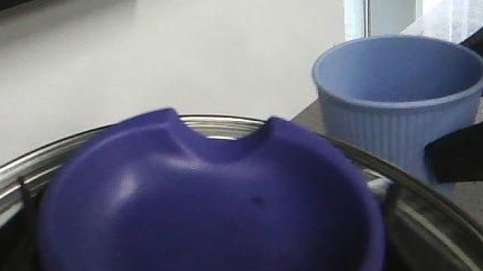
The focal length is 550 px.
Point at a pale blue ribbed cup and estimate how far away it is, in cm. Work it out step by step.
Location: (395, 92)
Opposite edges: (322, 55), (466, 125)
Apparent size = √((466 − 322)² + (125 − 55)²) = 160 px
Real size ≈ 9.1 cm
Depth = focal length × real size / apparent size = 550 × 9.1 / 160 = 31.3 cm
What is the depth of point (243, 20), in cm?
66.0
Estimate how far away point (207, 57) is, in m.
0.62
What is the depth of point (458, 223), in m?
0.16
